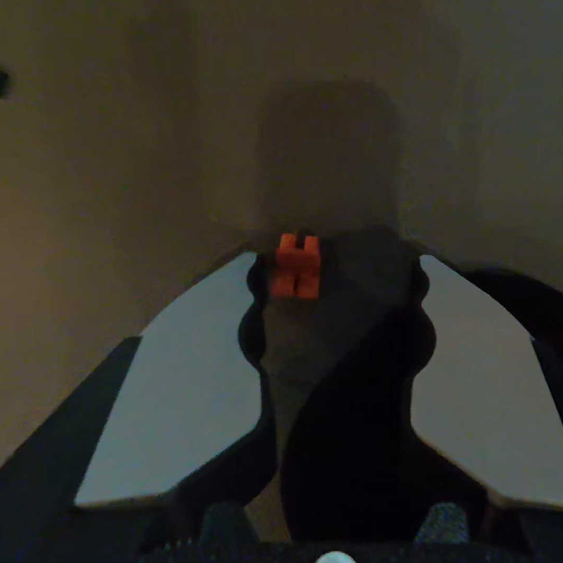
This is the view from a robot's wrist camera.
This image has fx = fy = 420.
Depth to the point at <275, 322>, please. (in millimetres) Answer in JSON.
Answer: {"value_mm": 149}
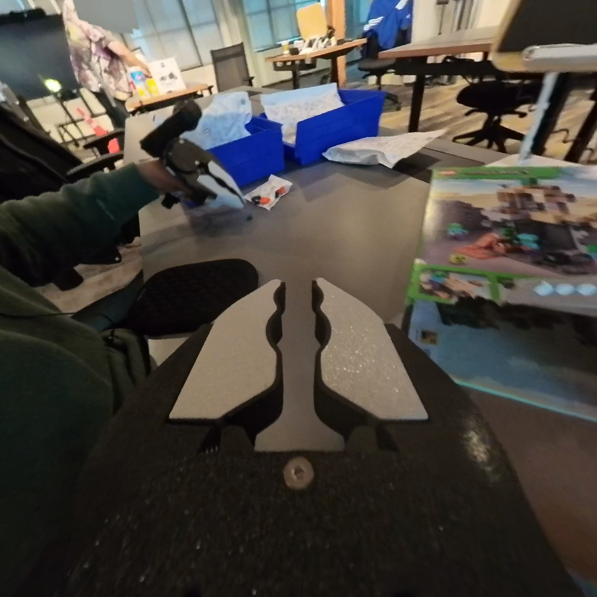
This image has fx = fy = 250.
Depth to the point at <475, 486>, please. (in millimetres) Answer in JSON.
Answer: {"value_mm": 51}
